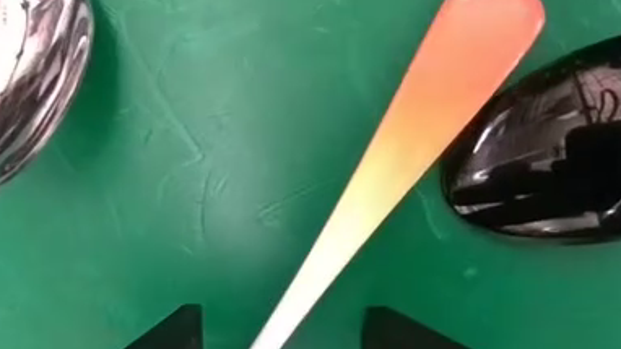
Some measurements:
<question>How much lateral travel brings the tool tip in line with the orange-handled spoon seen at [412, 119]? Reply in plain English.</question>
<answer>With respect to the gripper tips, the lateral displacement of the orange-handled spoon seen at [412, 119] is 1.9 centimetres to the right.</answer>
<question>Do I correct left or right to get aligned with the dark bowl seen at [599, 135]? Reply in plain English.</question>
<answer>The dark bowl seen at [599, 135] lies to the gripper's right.</answer>
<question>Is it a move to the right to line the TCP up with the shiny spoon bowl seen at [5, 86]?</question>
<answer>no</answer>
